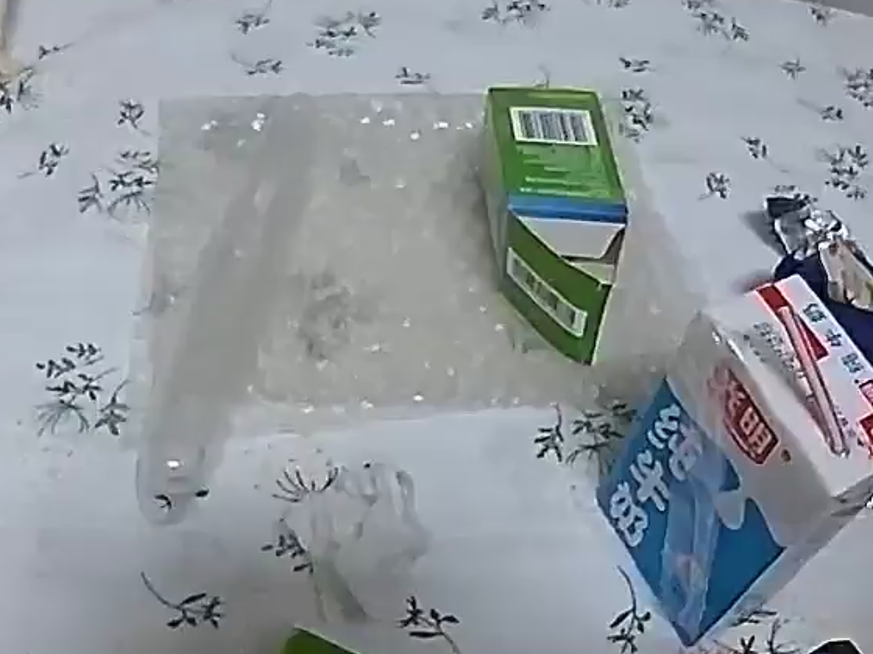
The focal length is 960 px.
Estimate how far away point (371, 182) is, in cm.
41.8
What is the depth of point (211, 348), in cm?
36.1
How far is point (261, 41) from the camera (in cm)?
47.7
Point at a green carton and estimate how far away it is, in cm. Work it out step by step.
Position in the image: (558, 214)
Edge pixels: (493, 231), (626, 213)
Size in pixels = sqrt((626 - 493)**2 + (231 - 213)**2) = 134 px
Real size ~ 5.1 cm
Depth = focal length * real size / size in pixels = 960 * 5.1 / 134 = 36.5 cm
